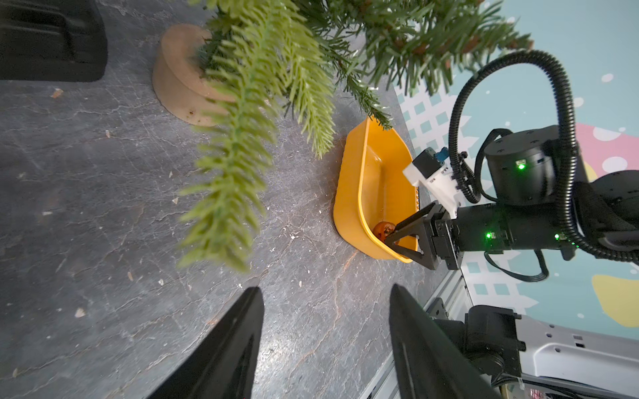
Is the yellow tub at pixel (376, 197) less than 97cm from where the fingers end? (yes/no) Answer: Yes
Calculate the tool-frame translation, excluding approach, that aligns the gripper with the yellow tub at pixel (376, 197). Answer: 11.5cm to the right, 12.8cm down
